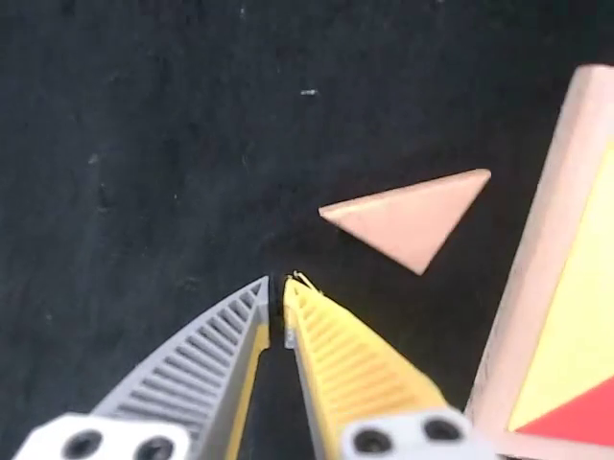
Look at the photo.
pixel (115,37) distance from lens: 11.5 cm
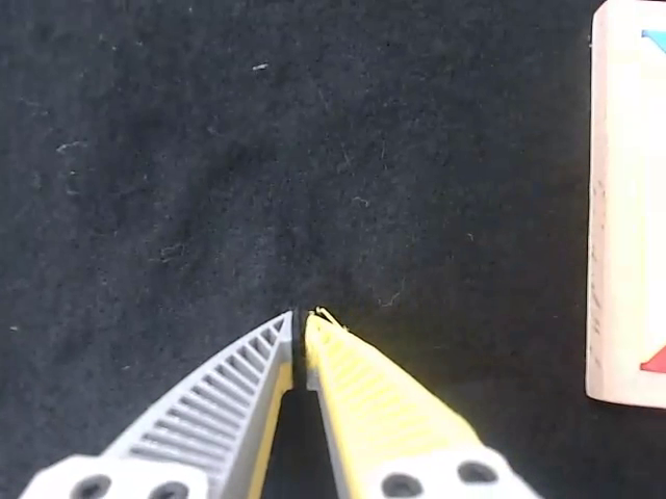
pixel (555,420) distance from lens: 13.2 cm
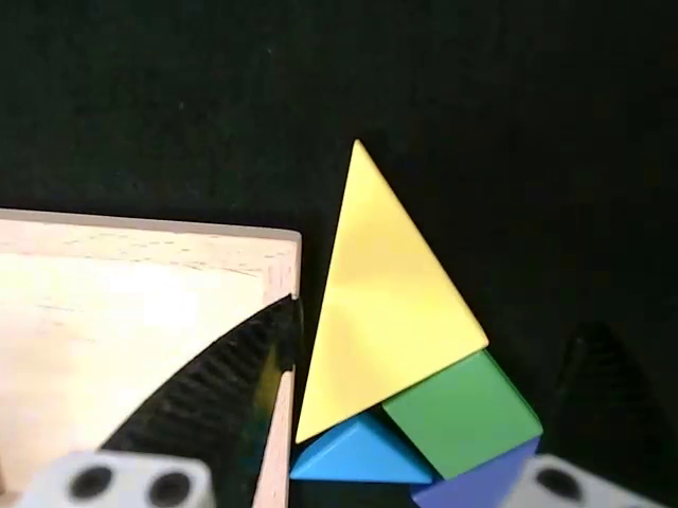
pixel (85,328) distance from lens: 15.2 cm
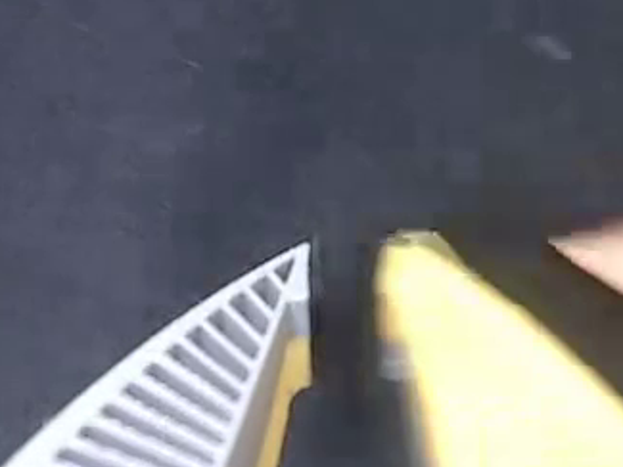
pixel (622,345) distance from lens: 13.5 cm
